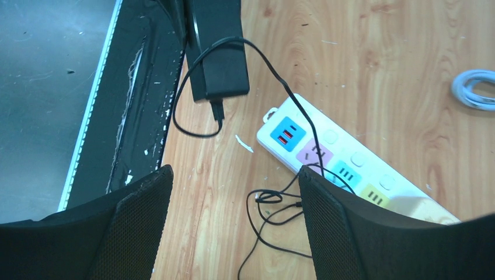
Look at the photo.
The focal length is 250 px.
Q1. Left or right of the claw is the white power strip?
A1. right

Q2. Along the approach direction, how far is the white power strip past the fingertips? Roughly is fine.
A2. 7 cm

